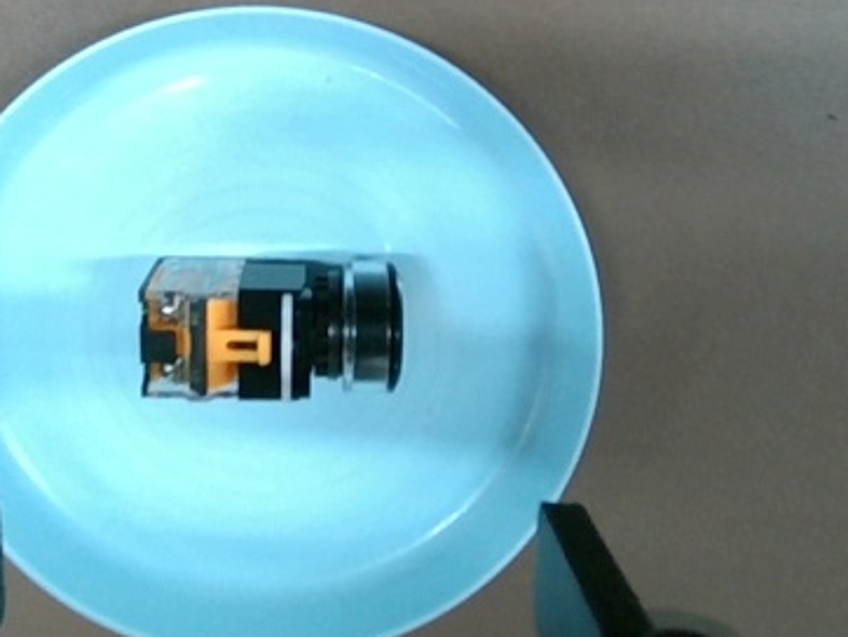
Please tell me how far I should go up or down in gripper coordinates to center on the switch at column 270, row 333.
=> 2.6 centimetres up
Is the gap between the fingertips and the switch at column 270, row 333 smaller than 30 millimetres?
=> no
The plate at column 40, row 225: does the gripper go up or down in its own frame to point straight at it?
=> up
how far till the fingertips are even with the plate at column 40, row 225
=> roughly 9.1 centimetres
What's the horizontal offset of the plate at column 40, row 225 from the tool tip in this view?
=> 6.9 centimetres left
